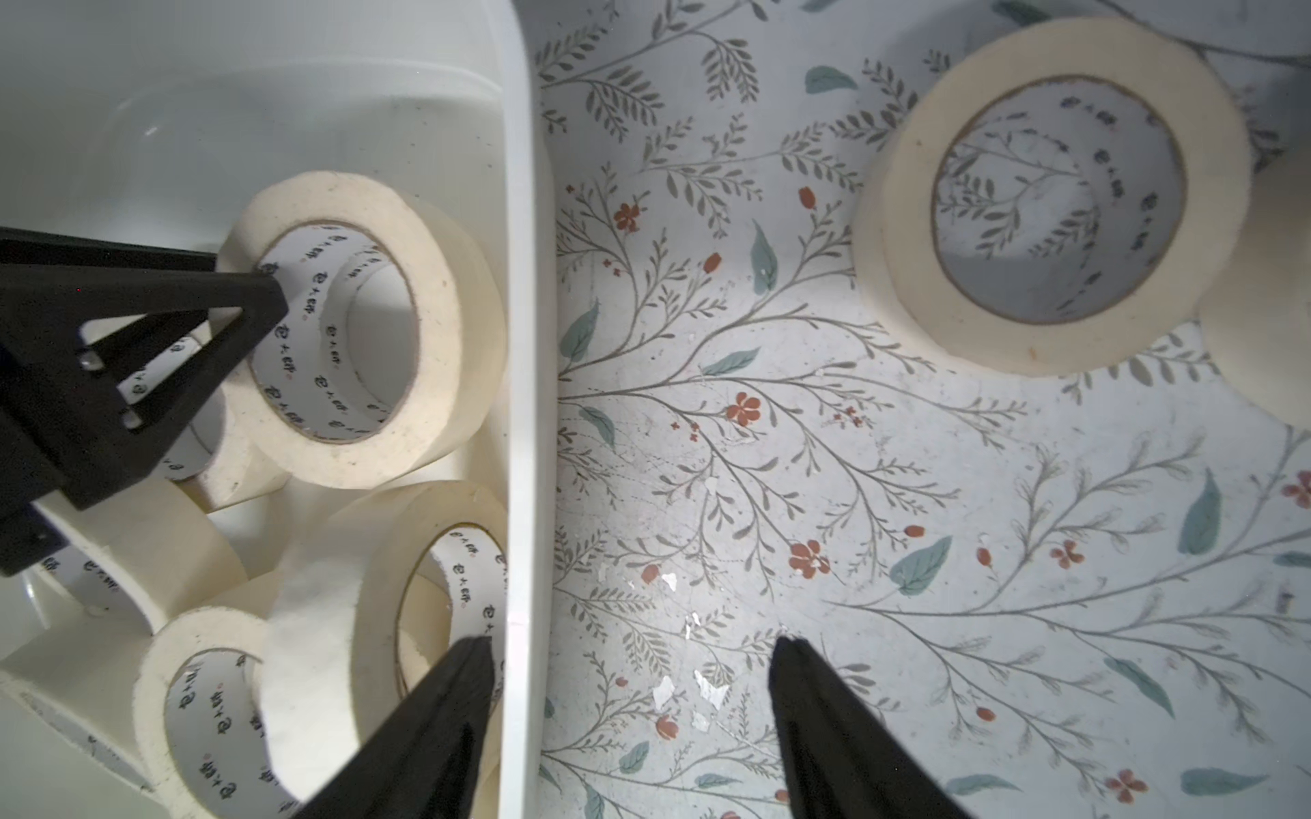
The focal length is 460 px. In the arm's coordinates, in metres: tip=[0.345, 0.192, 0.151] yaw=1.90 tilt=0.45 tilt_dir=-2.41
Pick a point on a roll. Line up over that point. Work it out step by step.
Roll: at (352, 411)
Spot straight below the gripper: (690, 493)
Offset right in the image ≈ -0.171 m
Offset up in the image ≈ 0.037 m
Image right, in the arm's axes = (cos(yaw), sin(yaw)) = (cos(1.90), sin(1.90)) = (-0.323, 0.946)
Image up, in the arm's axes = (-sin(yaw), cos(yaw)) = (-0.946, -0.323)
Move = offset right × image right + offset up × image up = -0.171 × (-0.323, 0.946) + 0.037 × (-0.946, -0.323) = (0.020, -0.174) m
New position = tip + move = (0.345, 0.192) + (0.020, -0.174) = (0.365, 0.018) m
Length of the move = √(0.020² + (-0.174)²) = 0.175 m
Lined up before the move (within 0.02 m)? 0.175 ≥ 0.02, so no
